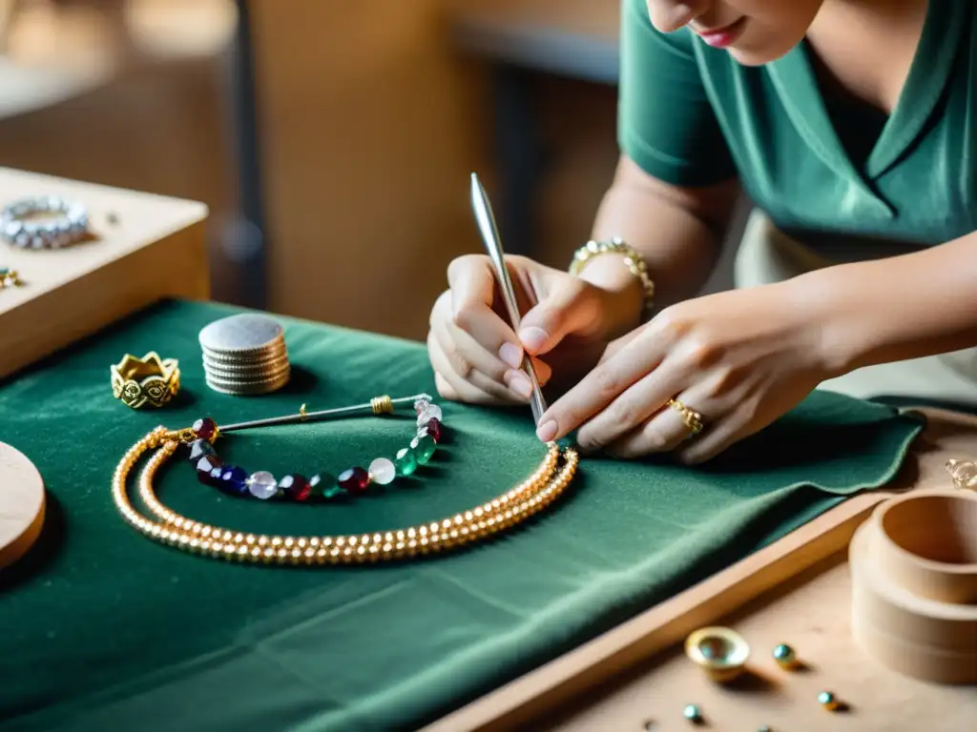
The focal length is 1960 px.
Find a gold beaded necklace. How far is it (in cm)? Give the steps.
Position in the image: (327, 545)
Edges: (116, 506), (550, 502)
Apparent size = √((550 − 116)² + (506 − 502)²) = 434 px
Physical size ≈ 17.6 cm
Depth = focal length × physical size / apparent size = 1960 × 17.6 / 434 = 79.5 cm
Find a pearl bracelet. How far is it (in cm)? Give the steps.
Position in the image: (629, 263)
Edges: (585, 244), (654, 288)
Apparent size = √((654 − 585)² + (288 − 244)²) = 82 px
Physical size ≈ 4.2 cm
Depth = focal length × physical size / apparent size = 1960 × 4.2 / 82 = 100.4 cm
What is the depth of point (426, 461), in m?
0.85
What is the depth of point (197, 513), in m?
0.81
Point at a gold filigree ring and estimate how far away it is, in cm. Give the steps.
Position in the image: (145, 379)
Edges: (113, 382), (178, 377)
Apparent size = √((178 − 113)² + (382 − 377)²) = 65 px
Physical size ≈ 3.1 cm
Depth = focal length × physical size / apparent size = 1960 × 3.1 / 65 = 93.5 cm
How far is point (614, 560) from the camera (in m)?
0.78
